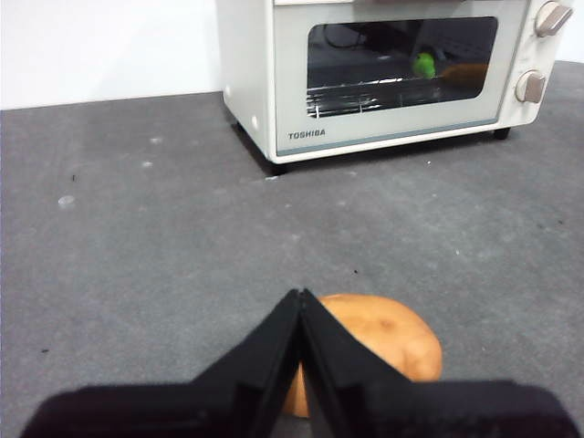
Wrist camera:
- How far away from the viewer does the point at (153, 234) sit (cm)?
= 37.0
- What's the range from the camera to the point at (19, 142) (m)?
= 0.531
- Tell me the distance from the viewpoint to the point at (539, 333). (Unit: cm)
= 28.2
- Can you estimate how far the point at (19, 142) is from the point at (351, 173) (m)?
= 0.424
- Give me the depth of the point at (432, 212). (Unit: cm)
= 40.8
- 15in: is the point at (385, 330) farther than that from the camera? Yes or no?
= no
